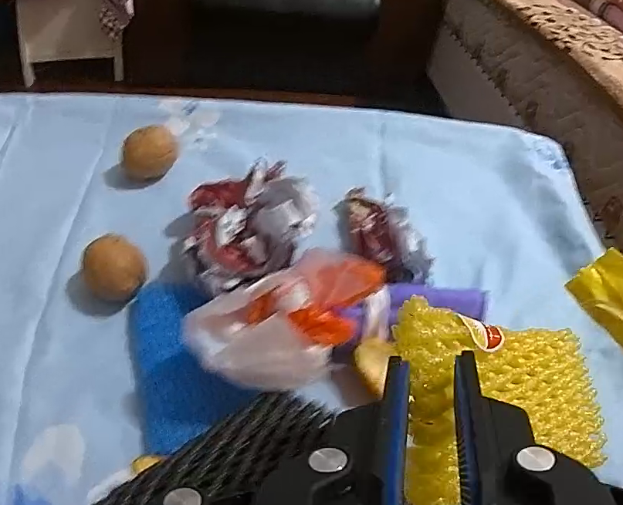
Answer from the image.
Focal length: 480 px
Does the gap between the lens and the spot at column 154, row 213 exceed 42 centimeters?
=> nope
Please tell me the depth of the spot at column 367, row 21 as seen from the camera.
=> 120.2 centimeters
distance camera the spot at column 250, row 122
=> 34.3 centimeters
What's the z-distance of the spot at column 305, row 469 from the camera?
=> 7.6 centimeters
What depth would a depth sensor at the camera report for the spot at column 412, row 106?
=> 139.4 centimeters
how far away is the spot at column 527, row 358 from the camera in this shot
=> 13.7 centimeters
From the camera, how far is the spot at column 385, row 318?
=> 21.7 centimeters
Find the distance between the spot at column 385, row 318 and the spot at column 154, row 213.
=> 15.7 centimeters
